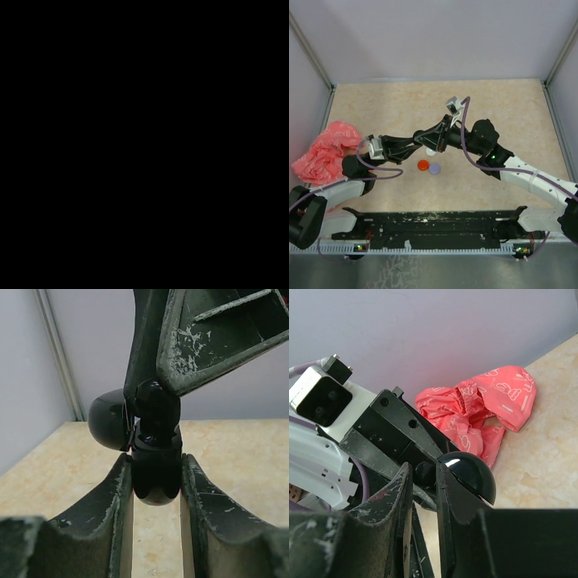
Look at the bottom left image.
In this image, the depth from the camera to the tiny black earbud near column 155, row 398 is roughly 111 mm.
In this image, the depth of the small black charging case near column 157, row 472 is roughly 125 mm.
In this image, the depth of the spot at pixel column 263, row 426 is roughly 722 mm.
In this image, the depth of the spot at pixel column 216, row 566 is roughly 64 mm.
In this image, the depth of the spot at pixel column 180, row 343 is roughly 114 mm.
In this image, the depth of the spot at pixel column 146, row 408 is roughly 115 mm.
